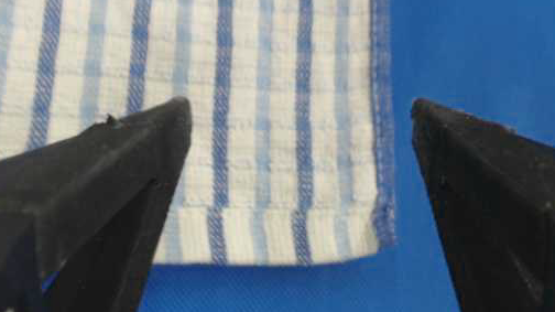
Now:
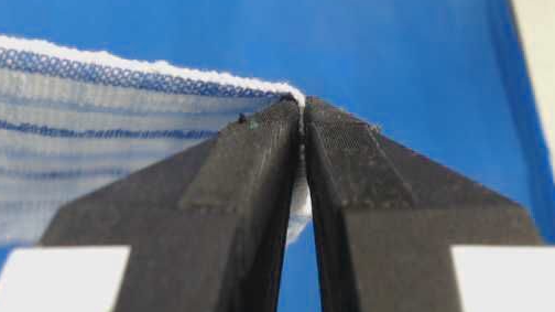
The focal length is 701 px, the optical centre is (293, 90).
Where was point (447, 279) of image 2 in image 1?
on the gripper
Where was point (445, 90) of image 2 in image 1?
out of view
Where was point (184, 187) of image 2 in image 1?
on the gripper
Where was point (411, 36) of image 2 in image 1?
out of view
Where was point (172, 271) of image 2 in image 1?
on the gripper
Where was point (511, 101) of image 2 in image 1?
out of view
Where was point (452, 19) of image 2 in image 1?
out of view
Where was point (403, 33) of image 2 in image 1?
out of view
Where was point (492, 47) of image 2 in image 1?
out of view
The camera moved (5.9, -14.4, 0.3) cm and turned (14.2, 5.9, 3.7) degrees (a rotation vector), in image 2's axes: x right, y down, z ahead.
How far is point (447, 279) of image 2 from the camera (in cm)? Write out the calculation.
Same point in image 1: it moves with the camera, so can't triangulate
Depth by eye ≈ 7.4 cm
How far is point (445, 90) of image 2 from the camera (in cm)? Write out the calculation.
Same point in image 1: out of view, so can't triangulate
Depth by eye ≈ 40.1 cm
